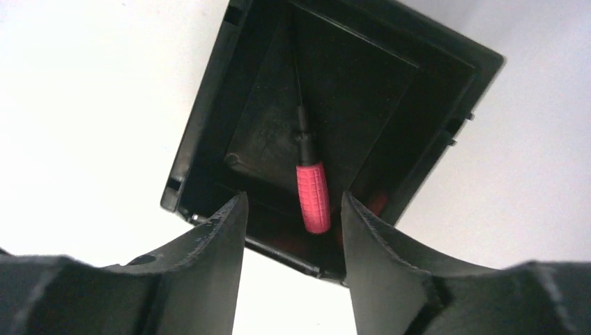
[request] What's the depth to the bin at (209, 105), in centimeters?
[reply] 17.4 centimeters.
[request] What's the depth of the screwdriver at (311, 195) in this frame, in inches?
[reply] 8.5 inches.
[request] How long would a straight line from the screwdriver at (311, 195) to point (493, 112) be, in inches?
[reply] 5.5 inches.
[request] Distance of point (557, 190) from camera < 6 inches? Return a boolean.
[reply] False
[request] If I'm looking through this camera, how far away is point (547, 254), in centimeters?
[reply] 25.1 centimeters.
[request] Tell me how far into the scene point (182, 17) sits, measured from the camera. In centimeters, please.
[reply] 19.6 centimeters.
